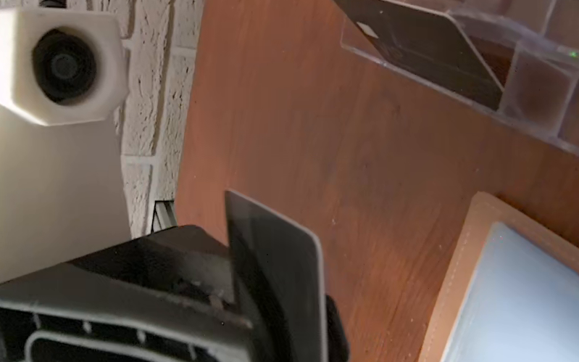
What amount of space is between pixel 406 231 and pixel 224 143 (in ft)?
0.90

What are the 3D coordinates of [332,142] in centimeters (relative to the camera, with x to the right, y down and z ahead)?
(2.6, -2.2, 29.3)

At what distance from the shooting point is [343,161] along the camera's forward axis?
28.0cm

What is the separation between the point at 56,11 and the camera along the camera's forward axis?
145 millimetres

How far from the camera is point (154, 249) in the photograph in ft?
0.52

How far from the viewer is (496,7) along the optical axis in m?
0.13

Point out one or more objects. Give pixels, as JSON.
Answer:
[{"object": "black credit card", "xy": [282, 280]}]

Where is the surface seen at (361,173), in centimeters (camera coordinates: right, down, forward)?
(3.9, -0.4, 26.4)

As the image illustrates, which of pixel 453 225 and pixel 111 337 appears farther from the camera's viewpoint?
pixel 453 225

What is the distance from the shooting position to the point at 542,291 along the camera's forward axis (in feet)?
0.49

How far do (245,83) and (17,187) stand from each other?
29.7 cm

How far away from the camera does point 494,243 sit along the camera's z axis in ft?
0.56

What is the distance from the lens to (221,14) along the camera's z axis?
0.49 m

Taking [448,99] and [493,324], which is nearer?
[493,324]

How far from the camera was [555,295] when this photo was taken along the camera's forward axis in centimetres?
14.5

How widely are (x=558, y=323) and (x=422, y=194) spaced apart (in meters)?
0.09

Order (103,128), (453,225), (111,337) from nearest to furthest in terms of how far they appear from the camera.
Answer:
1. (111,337)
2. (103,128)
3. (453,225)

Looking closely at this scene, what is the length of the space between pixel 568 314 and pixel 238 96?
0.34 metres
